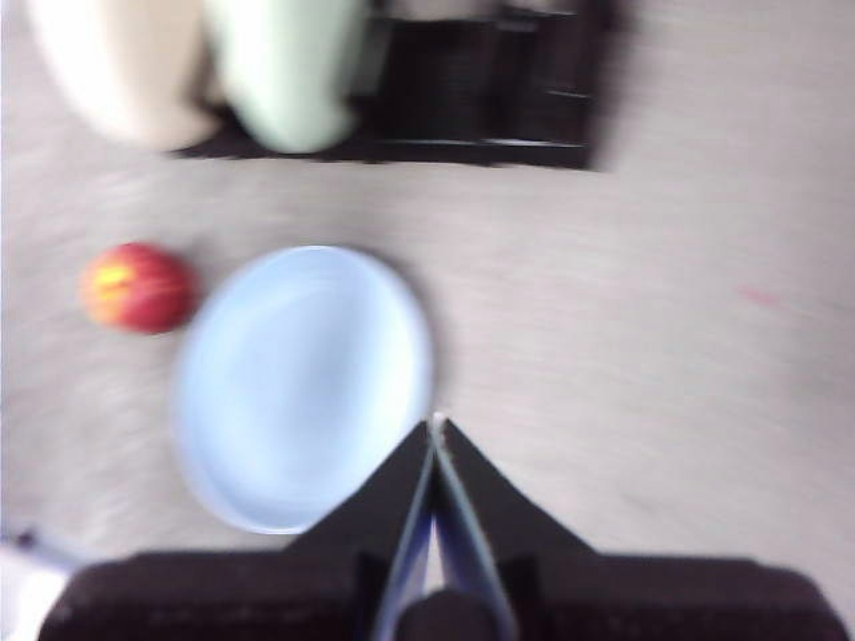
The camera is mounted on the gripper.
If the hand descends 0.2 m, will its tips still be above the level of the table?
Yes
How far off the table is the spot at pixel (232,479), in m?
0.016
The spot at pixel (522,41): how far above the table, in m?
0.020
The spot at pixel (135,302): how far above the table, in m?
0.060
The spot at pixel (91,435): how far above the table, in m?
0.000
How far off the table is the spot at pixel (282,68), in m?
0.123
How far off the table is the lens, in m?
0.364
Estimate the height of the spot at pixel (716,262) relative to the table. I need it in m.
0.000
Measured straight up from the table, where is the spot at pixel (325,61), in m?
0.092
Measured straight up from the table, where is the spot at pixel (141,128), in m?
0.091
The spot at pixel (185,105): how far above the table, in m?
0.082
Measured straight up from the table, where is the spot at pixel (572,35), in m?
0.081
